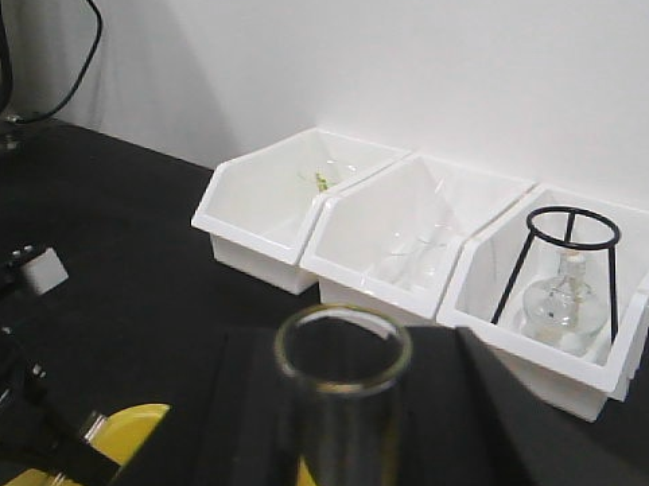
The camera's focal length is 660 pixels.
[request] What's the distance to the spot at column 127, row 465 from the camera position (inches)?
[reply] 3.3
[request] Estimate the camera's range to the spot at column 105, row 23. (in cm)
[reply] 110.2
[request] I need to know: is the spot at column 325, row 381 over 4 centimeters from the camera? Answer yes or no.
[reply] Yes.
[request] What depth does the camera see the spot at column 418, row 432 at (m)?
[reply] 0.091
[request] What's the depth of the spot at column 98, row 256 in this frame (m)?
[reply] 0.822
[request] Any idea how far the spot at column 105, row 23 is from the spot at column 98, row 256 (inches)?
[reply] 19.0
